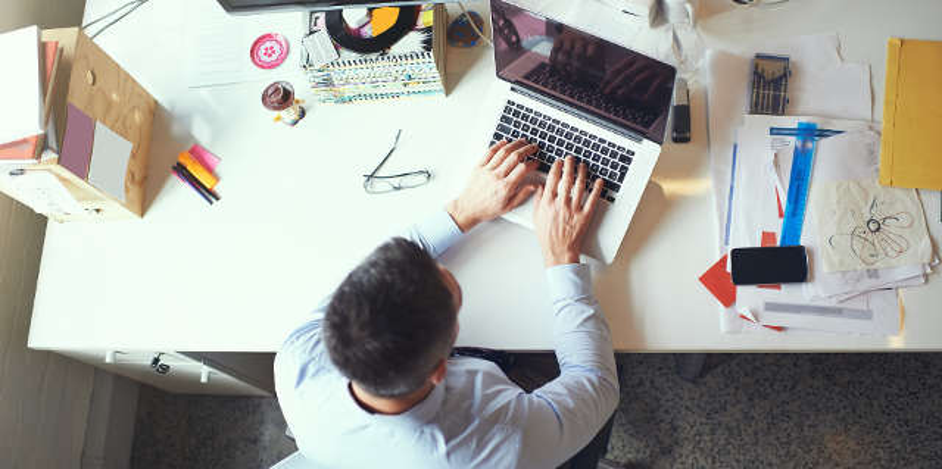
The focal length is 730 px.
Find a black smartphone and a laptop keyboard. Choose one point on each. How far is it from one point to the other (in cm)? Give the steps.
Black smartphone: pixel (769, 265), depth ≈ 131.2 cm
Laptop keyboard: pixel (565, 146), depth ≈ 138.3 cm
Gap across the image ≈ 42.2 cm
Depth gap = 138.3 − 131.2 = 7.1 cm
Distance = √(gap across the image² + depth gap²) = √(42.2² + 7.1²) = 42.8 cm
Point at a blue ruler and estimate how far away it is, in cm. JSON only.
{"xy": [798, 184], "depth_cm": 135.2}
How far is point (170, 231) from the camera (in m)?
1.495
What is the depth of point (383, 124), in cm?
150.2
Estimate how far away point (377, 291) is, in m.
0.982
